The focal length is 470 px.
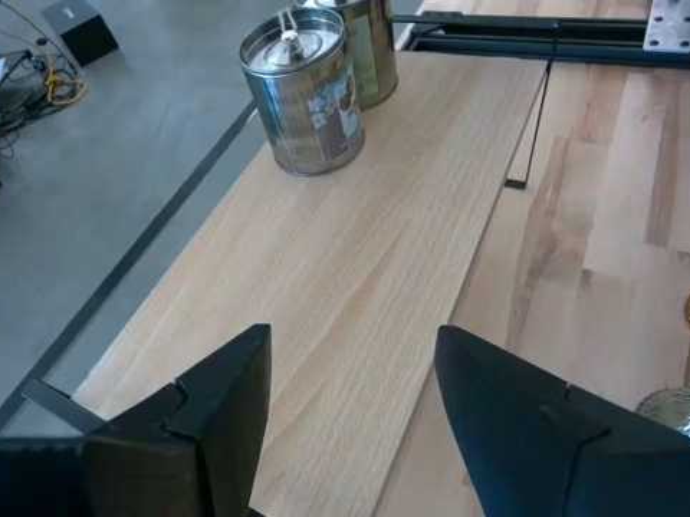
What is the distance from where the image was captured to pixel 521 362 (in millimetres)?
86

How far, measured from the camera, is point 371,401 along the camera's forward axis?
257 millimetres

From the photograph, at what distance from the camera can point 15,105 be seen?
2.63m

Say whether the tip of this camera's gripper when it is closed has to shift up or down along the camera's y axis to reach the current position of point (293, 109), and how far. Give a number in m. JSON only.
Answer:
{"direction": "up", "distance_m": 0.122}

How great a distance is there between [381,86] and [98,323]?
1582 millimetres

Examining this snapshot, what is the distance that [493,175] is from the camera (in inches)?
13.24

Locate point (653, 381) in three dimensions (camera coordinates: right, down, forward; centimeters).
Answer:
(24.6, 9.9, 38.7)

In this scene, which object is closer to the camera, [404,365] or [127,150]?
[404,365]

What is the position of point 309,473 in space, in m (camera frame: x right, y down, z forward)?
(-0.019, 0.112, 0.241)

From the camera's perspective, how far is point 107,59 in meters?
2.90

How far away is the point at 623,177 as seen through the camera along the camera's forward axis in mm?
513

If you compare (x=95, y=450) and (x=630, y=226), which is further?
(x=630, y=226)

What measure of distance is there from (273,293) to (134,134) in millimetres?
2377

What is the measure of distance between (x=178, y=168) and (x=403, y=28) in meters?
1.61

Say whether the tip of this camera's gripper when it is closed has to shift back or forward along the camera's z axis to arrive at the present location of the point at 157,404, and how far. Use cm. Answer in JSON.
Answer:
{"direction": "back", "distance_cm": 4.5}

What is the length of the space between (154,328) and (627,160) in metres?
0.51

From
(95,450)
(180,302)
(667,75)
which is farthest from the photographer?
(667,75)

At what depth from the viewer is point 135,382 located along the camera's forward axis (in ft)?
0.91

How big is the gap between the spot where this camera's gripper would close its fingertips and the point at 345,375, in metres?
0.16

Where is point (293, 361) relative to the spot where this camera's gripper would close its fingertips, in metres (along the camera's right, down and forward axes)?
(-0.033, 0.041, 0.166)

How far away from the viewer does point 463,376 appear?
0.09m

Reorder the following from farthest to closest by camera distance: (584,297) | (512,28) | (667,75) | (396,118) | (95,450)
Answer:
(512,28) → (667,75) → (584,297) → (396,118) → (95,450)

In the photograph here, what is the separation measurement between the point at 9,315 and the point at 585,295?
200.1 cm

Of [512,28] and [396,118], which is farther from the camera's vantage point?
[512,28]

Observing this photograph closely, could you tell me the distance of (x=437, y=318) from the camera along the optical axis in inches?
10.97

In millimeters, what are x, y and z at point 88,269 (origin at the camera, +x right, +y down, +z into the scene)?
(-1033, 43, 1799)

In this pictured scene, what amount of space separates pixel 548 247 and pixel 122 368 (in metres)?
0.40
